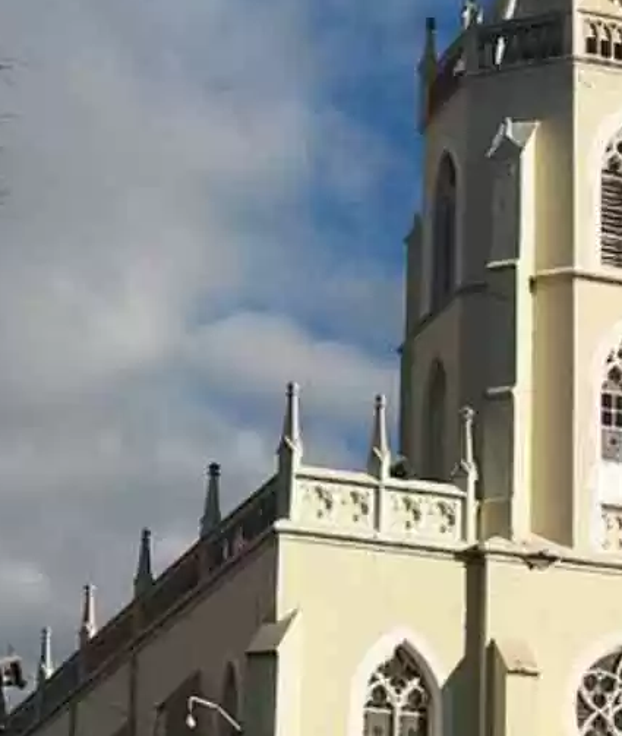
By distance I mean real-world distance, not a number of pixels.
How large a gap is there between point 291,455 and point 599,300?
6.95 metres

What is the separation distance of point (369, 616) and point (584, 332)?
22.5 ft

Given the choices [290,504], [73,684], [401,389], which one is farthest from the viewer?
[73,684]

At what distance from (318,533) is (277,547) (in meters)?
0.70

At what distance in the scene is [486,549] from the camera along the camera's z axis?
3459 centimetres

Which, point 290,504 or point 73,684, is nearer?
point 290,504

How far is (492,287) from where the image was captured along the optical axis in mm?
37391

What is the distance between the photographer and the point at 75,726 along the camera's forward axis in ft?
155

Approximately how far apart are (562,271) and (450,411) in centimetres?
331

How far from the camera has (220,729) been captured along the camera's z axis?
3685cm

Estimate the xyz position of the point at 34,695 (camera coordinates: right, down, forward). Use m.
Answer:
(-6.96, 8.25, 53.32)

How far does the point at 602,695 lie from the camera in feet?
114

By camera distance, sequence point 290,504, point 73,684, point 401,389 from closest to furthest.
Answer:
point 290,504 → point 401,389 → point 73,684

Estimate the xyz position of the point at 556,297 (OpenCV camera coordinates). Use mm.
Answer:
(4354, -1249, 37442)

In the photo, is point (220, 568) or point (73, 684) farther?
point (73, 684)

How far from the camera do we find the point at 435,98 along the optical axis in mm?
41692

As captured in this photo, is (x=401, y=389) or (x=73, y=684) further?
(x=73, y=684)

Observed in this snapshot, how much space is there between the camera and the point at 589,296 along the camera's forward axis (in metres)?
37.4

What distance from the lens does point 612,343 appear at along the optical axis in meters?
37.3

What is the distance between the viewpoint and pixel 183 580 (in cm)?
4051

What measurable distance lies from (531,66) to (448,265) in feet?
13.1

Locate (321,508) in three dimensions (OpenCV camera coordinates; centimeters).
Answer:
(16, 227, 3425)

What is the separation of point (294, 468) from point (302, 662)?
122 inches
